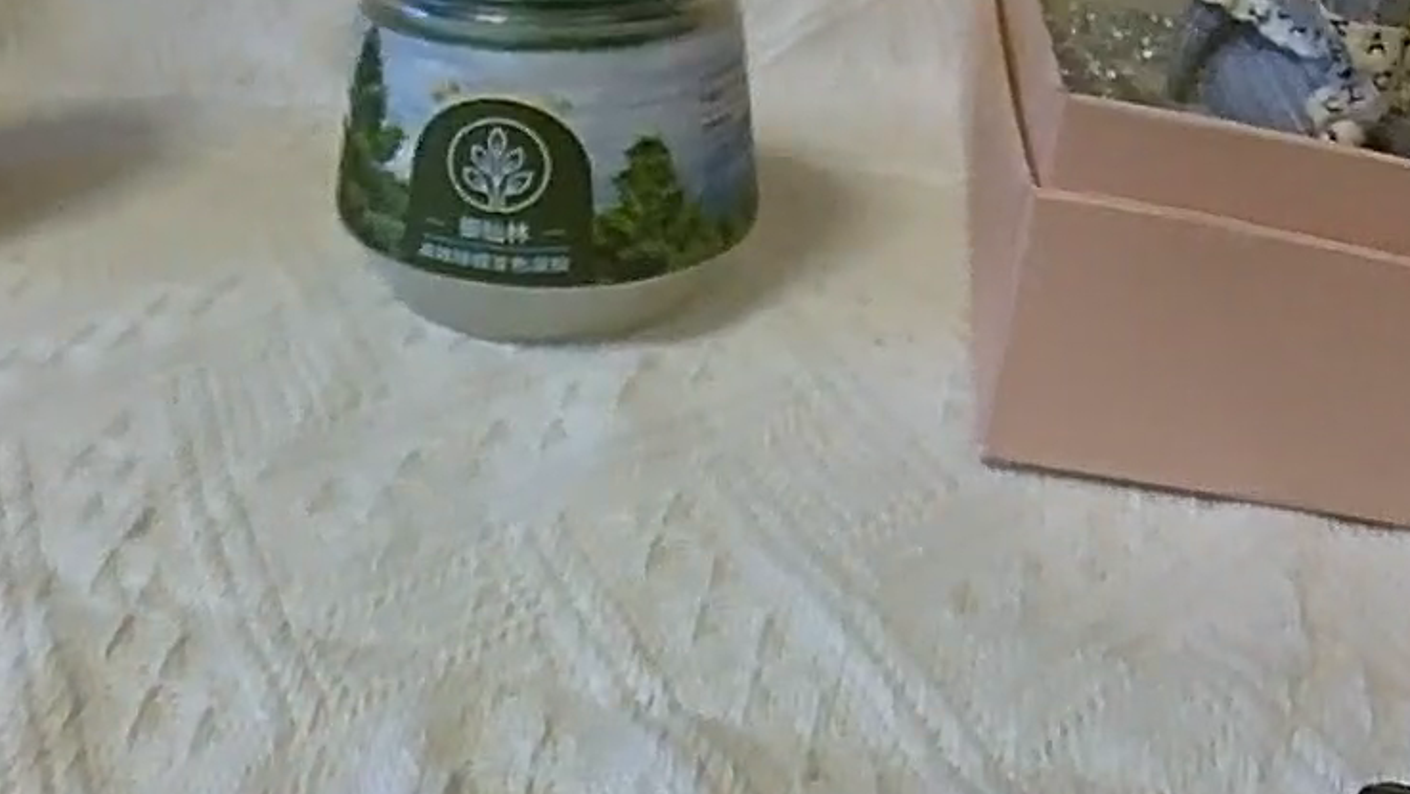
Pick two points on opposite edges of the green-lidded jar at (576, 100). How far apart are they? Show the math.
True span ~ 7.6 cm
Edges: (347, 100), (750, 100)
Span in the image = 750 - 347 = 403 px
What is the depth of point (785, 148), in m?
0.35
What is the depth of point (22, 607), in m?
0.20
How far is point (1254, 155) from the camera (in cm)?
20.0
